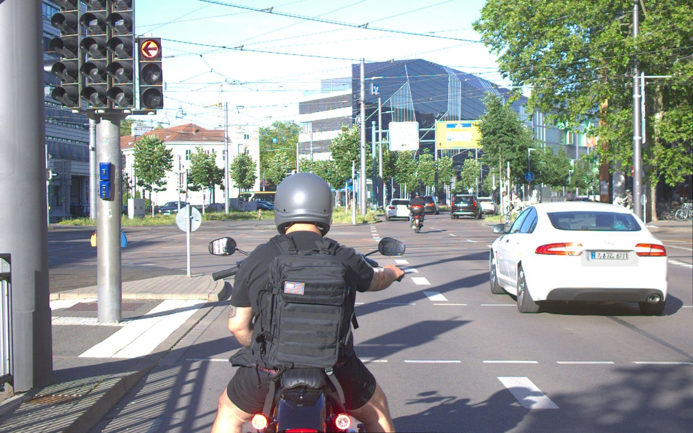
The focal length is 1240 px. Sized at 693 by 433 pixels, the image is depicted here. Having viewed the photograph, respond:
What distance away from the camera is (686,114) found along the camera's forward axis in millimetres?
63697

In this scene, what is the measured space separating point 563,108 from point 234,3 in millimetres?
39505

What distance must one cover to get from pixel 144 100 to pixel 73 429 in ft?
22.2

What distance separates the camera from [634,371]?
10.9 meters

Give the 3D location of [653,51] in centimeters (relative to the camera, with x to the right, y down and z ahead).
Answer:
(1587, -818, 6340)

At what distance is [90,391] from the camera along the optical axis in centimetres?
876

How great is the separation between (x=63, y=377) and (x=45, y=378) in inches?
30.3

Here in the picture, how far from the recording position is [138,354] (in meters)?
11.5

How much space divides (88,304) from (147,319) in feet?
6.77

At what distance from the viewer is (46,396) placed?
339 inches

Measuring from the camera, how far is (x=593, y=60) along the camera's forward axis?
70.6 metres

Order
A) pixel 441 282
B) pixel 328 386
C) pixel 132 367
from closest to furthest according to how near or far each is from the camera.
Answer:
pixel 328 386 < pixel 132 367 < pixel 441 282

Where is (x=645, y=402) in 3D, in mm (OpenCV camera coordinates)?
(2259, 1415, 9261)

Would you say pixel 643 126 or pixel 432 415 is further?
pixel 643 126

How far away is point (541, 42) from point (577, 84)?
4.38 m

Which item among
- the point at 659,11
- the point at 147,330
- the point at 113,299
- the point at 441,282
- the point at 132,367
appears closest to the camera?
the point at 132,367

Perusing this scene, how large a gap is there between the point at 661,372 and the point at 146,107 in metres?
6.34

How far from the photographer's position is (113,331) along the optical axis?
13.2m

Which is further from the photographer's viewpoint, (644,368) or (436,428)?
(644,368)

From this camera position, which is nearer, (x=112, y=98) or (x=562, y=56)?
(x=112, y=98)

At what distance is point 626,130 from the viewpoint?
64.2m

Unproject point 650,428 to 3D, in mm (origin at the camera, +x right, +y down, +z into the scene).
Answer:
(2038, 1433, 8233)

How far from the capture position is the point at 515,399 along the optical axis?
9371mm
